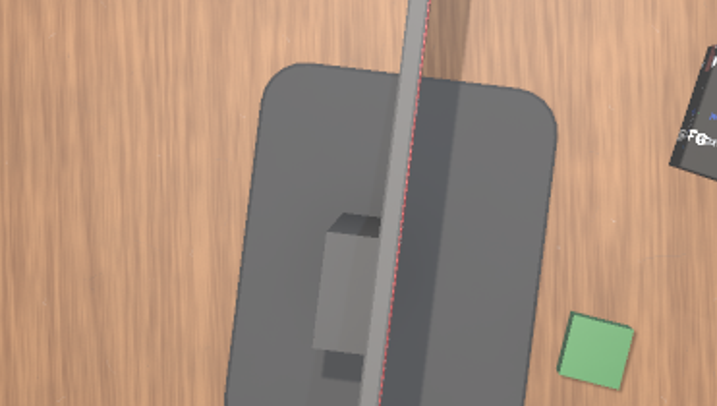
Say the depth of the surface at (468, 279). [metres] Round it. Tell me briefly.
The camera is 1.5 metres from the surface at (468, 279).

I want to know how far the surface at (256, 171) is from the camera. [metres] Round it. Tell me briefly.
Close to 1.5 metres.

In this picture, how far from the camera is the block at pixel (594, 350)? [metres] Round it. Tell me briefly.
1.5 metres or so.

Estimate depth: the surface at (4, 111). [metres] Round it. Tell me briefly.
About 1.5 metres.

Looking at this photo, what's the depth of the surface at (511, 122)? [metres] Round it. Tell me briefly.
Looks like 1.5 metres.

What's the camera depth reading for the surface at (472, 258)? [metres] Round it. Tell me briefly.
The surface at (472, 258) sits about 1.5 metres away.

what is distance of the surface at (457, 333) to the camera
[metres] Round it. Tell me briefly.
1.5 metres from the camera.

